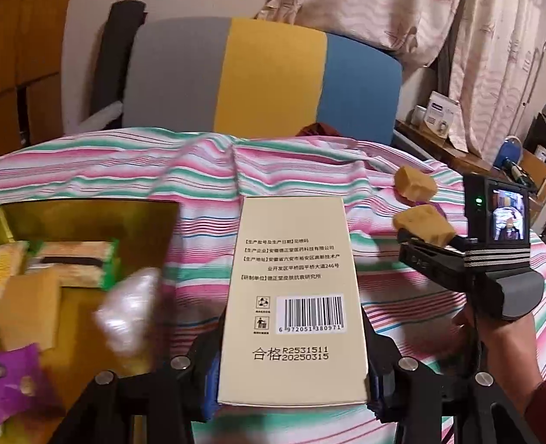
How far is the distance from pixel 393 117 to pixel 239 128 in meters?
0.663

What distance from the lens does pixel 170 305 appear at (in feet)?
0.586

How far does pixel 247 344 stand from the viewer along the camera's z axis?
84 mm

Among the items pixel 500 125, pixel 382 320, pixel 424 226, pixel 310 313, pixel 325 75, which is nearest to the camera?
pixel 310 313

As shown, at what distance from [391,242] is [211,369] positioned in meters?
0.312

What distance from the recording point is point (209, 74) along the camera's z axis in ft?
2.777

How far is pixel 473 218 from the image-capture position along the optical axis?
6.74 inches

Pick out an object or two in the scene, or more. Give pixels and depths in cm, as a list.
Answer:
- box (295, 298): 9.5 cm
- tray (78, 216): 23.1 cm

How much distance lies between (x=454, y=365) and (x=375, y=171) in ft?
1.458

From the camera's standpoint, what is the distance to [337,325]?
8.7 cm

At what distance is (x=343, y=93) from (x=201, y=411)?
108.7cm

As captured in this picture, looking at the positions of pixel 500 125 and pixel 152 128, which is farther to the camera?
pixel 500 125

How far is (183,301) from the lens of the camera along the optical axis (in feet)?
0.676

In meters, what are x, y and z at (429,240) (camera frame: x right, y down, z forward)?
(0.187, 0.020, 0.279)

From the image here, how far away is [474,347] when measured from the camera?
17.3cm

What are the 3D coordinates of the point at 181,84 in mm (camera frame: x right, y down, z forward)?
(-341, -507, 845)

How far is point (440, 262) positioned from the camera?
19.7cm

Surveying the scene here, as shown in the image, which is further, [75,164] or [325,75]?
[325,75]
